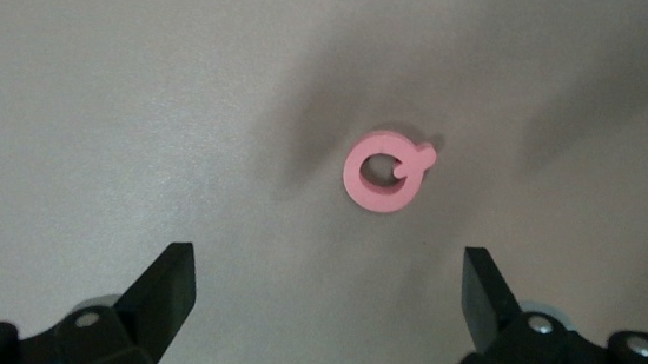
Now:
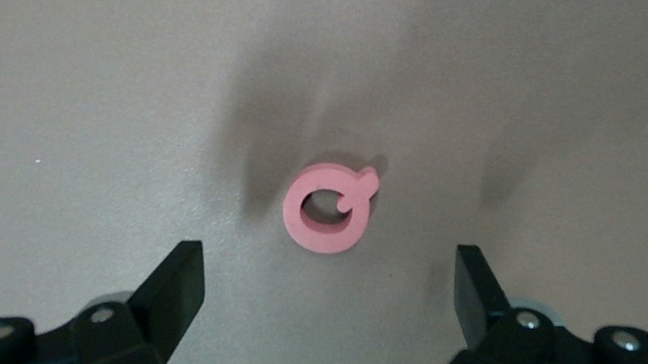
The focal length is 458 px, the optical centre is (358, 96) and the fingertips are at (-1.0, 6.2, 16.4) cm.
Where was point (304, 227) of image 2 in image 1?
[360, 185]
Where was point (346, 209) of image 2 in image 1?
[402, 175]
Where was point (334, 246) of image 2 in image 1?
[384, 206]
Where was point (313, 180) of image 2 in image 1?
[377, 144]
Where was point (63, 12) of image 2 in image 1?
out of view
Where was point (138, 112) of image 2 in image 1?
[228, 50]
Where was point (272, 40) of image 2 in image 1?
[362, 10]
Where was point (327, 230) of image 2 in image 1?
[380, 191]
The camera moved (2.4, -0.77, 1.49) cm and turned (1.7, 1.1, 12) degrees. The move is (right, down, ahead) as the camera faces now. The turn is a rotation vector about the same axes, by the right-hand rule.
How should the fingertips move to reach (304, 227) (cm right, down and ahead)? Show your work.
Same point in image 1: (360, 185)
Lens distortion: small
Without the rotation = (360, 185) rotated by (-1.7, -1.1, -12) degrees = (371, 198)
Disparity in x = 371 - 304 = 67 px
Pixels from centre = 371 - 358 = 13 px
Depth = (focal length · move right - pixels from centre · move ahead) / disparity = (458 · 2.4 - 13 · 1.49) / 67 = (1099.2 - 19.37) / 67 = 1079.83 / 67 = 16.1 cm
Right of the camera = (x - centre x) · depth / focal length = (304 - 358) · 16.1 / 458 = -1.9 cm
Down from the camera = (y - centre y) · depth / focal length = (227 - 96) · 16.1 / 458 = 4.6 cm
Offset = (right, down, depth) - fingertips = (-1.9, 4.6, 16.1) - (-1.0, 6.2, 16.4) = (-0.9, -1.6, -0.3) cm
Between the fingers? maybe
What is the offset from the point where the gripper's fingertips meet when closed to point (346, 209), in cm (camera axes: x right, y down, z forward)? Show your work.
Same point in image 1: (402, 175)
Lens distortion: small
Without the rotation = (402, 175) rotated by (-1.7, -1.1, -12) degrees = (410, 179)
Disparity in x = 410 - 346 = 64 px
Pixels from centre = 410 - 358 = 52 px
Depth = (focal length · move right - pixels from centre · move ahead) / disparity = (458 · 2.4 - 52 · 1.49) / 64 = (1099.2 - 77.48) / 64 = 1021.72 / 64 = 16.0 cm
Right of the camera = (x - centre x) · depth / focal length = (346 - 358) · 16.0 / 458 = -0.4 cm
Down from the camera = (y - centre y) · depth / focal length = (209 - 96) · 16.0 / 458 = 3.9 cm
Offset = (right, down, depth) - fingertips = (-0.4, 3.9, 16.0) - (-1.0, 6.2, 16.4) = (0.6, -2.3, -0.4) cm
Between the fingers? no
